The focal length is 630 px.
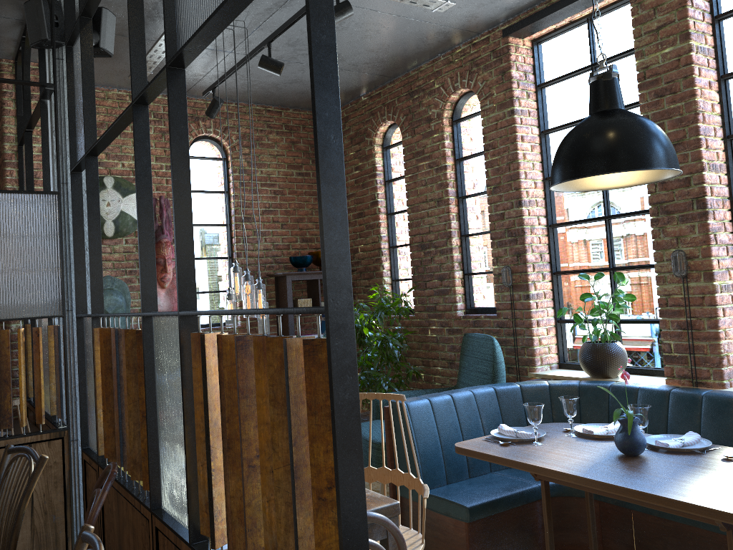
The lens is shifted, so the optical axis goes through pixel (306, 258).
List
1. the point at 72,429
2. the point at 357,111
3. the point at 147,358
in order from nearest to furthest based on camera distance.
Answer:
the point at 147,358 → the point at 72,429 → the point at 357,111

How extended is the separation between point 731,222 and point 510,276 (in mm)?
1385

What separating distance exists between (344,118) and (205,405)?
5.14 meters

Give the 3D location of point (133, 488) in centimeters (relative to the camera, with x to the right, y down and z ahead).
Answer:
(-59, 78, 215)

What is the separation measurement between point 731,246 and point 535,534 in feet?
6.23

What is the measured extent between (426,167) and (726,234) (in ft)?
7.59

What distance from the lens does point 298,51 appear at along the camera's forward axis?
484 centimetres

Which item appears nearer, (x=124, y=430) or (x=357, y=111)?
(x=124, y=430)

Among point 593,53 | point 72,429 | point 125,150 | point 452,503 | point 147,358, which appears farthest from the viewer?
point 125,150

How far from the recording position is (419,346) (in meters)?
5.39

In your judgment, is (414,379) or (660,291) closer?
(660,291)

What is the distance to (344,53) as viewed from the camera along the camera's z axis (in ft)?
16.2

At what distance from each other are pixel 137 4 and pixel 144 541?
171cm

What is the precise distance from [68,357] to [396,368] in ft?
8.93

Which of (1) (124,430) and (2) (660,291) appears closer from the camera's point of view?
(1) (124,430)

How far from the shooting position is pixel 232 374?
1386mm

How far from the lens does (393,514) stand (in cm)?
214

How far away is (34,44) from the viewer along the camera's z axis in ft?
11.7

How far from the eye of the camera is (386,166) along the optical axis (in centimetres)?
594

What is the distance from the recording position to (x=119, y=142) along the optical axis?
5.37 m

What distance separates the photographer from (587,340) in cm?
433

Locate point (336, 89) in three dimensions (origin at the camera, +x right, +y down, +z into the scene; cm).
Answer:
(5, -29, 107)

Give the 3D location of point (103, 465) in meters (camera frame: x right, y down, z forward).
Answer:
(-0.80, 0.82, 2.49)
